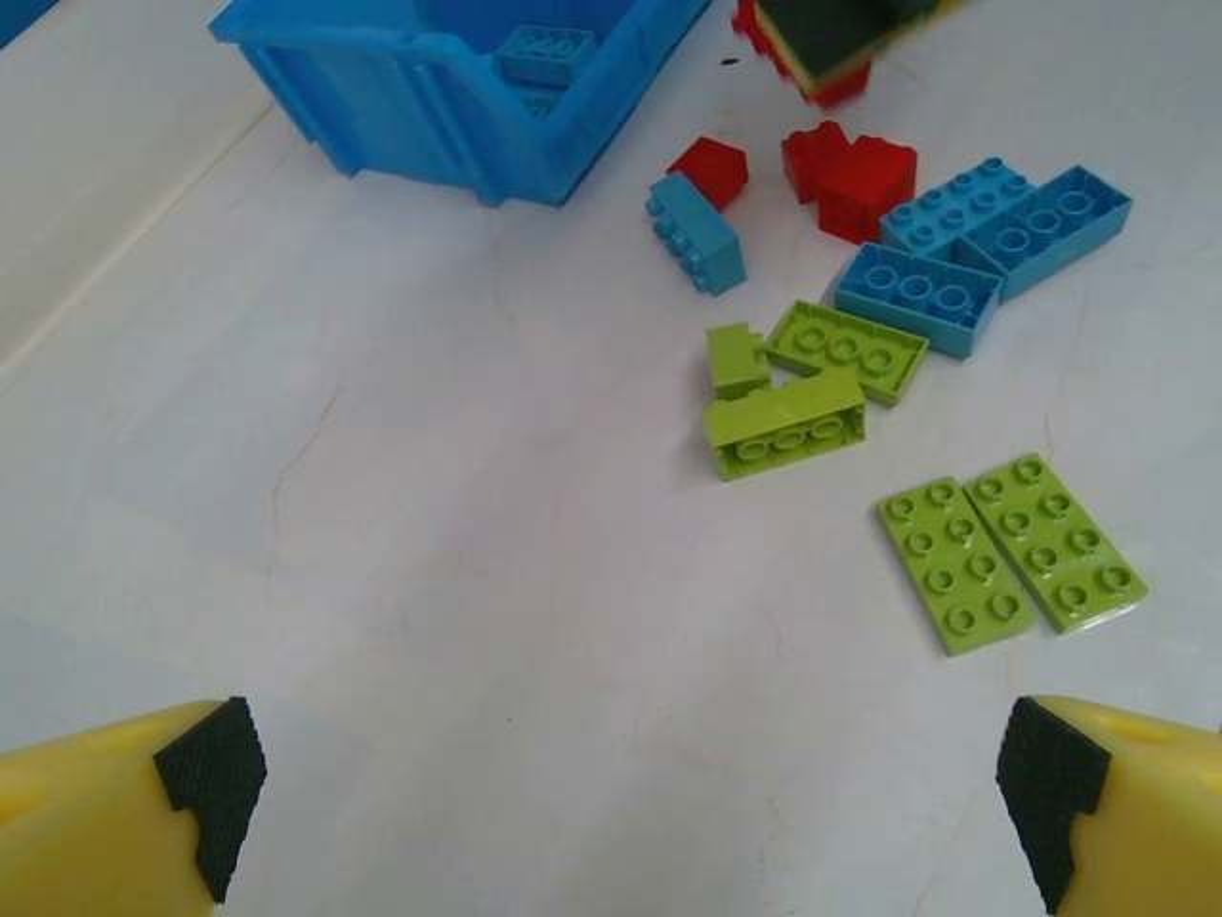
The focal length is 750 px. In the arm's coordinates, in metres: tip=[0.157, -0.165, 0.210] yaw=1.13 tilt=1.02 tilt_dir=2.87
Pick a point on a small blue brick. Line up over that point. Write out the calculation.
Small blue brick: pixel (695, 232)
Where the gripper would land: (783, 847)
Error right in the image ≈ -0.006 m
Error up in the image ≈ 0.268 m
Image right, in the arm's axes = (cos(yaw), sin(yaw)) = (cos(1.13), sin(1.13)) = (0.427, 0.904)
Image up, in the arm's axes = (-sin(yaw), cos(yaw)) = (-0.904, 0.427)
Move = error right × image right + error up × image up = -0.006 × (0.427, 0.904) + 0.268 × (-0.904, 0.427) = (-0.245, 0.109) m
Target = tip + move = (0.157, -0.165) + (-0.245, 0.109) = (-0.088, -0.056) m
Distance to move = √((-0.245)² + 0.109²) = 0.268 m
Lined up already (within 0.02 m)? 0.268 ≥ 0.02, so no
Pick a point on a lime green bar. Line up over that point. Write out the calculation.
Lime green bar: pixel (783, 425)
Where the gripper would land: (783, 847)
Error right in the image ≈ 0.022 m
Error up in the image ≈ 0.148 m
Image right, in the arm's axes = (cos(yaw), sin(yaw)) = (cos(1.13), sin(1.13)) = (0.427, 0.904)
Image up, in the arm's axes = (-sin(yaw), cos(yaw)) = (-0.904, 0.427)
Move = error right × image right + error up × image up = 0.022 × (0.427, 0.904) + 0.148 × (-0.904, 0.427) = (-0.124, 0.083) m
Target = tip + move = (0.157, -0.165) + (-0.124, 0.083) = (0.033, -0.082) m
Distance to move = √((-0.124)² + 0.083²) = 0.149 m
Lined up already (within 0.02 m)? 0.149 ≥ 0.02, so no
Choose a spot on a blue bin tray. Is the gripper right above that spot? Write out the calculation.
Blue bin tray: pixel (411, 86)
Where the gripper would land: (783, 847)
Error right in the image ≈ -0.141 m
Error up in the image ≈ 0.357 m
Image right, in the arm's axes = (cos(yaw), sin(yaw)) = (cos(1.13), sin(1.13)) = (0.427, 0.904)
Image up, in the arm's axes = (-sin(yaw), cos(yaw)) = (-0.904, 0.427)
Move = error right × image right + error up × image up = -0.141 × (0.427, 0.904) + 0.357 × (-0.904, 0.427) = (-0.383, 0.025) m
Target = tip + move = (0.157, -0.165) + (-0.383, 0.025) = (-0.226, -0.140) m
Distance to move = √((-0.383)² + 0.025²) = 0.384 m
Lined up (within 0.02 m)? 0.384 ≥ 0.02, so no
